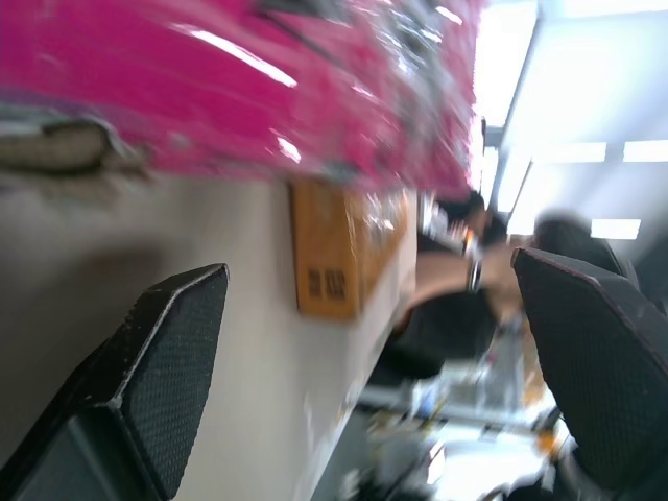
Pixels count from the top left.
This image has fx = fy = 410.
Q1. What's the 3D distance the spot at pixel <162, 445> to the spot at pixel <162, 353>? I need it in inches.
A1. My estimate is 0.6 in.

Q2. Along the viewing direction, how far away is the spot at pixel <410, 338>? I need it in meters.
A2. Approximately 0.922 m.

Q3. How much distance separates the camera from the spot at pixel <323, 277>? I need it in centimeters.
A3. The spot at pixel <323, 277> sits about 17.4 cm away.

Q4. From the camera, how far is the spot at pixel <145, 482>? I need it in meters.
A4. The depth is 0.061 m.

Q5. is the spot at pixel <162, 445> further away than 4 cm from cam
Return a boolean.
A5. True

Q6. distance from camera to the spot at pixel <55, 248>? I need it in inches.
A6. Depth: 2.7 in.

